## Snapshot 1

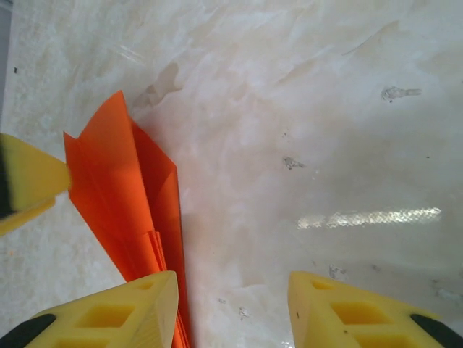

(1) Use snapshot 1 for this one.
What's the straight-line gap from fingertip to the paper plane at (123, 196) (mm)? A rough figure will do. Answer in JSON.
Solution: {"answer_mm": 117}
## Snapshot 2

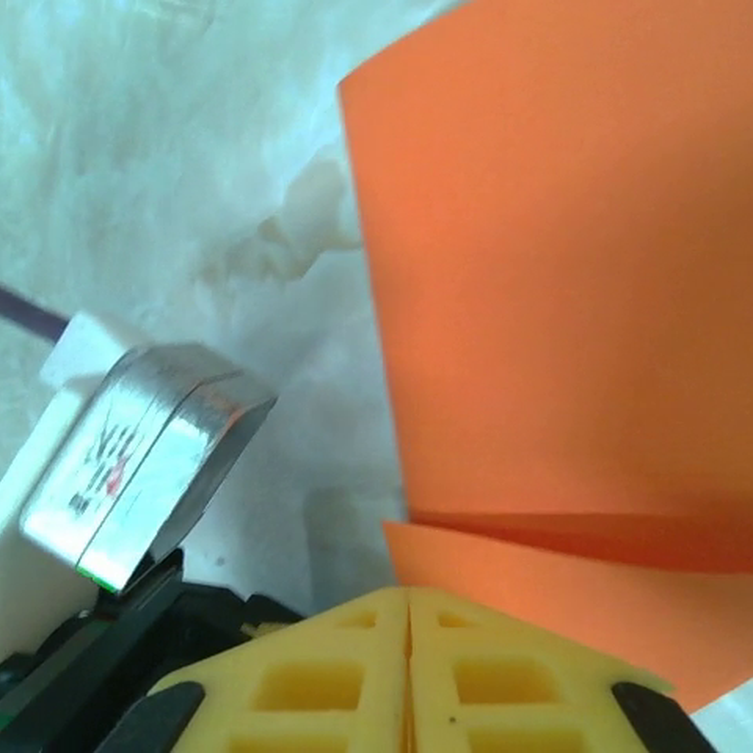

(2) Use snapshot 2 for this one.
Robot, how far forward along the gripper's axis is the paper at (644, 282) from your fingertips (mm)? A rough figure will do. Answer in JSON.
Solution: {"answer_mm": 35}
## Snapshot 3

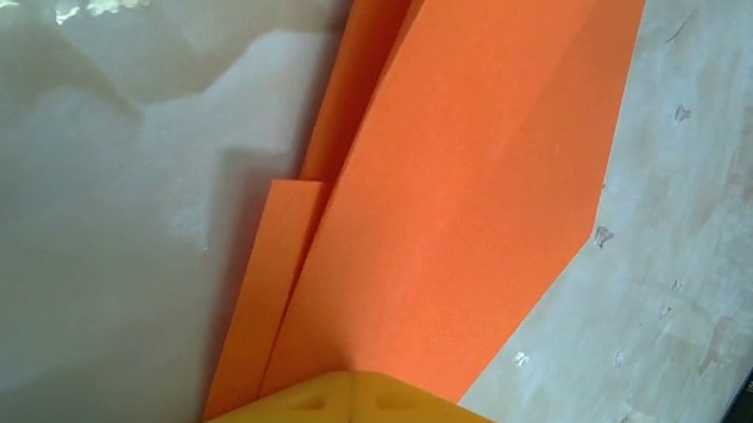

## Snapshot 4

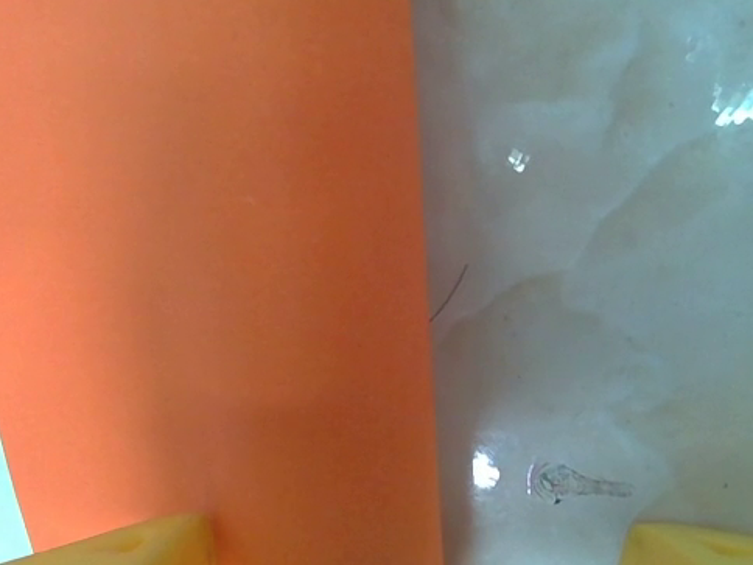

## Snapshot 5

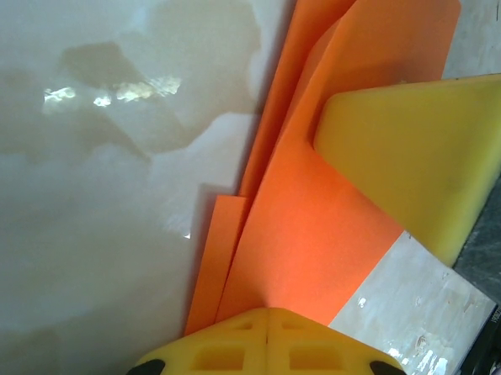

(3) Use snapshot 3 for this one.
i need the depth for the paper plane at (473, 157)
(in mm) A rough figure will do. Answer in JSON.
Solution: {"answer_mm": 101}
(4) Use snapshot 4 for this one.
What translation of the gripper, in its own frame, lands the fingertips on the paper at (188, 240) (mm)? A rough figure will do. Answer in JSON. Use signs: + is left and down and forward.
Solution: {"left_mm": 32, "down_mm": -45, "forward_mm": 9}
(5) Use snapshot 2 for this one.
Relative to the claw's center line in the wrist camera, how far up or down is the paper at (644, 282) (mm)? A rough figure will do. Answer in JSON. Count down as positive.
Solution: {"down_mm": -41}
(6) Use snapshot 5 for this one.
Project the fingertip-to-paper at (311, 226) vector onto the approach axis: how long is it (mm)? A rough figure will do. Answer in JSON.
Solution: {"answer_mm": 15}
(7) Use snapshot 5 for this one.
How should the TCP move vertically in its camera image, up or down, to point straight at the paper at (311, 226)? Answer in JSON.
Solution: {"answer": "up"}
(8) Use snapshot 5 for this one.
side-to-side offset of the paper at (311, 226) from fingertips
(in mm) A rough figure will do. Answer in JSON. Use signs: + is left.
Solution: {"left_mm": -13}
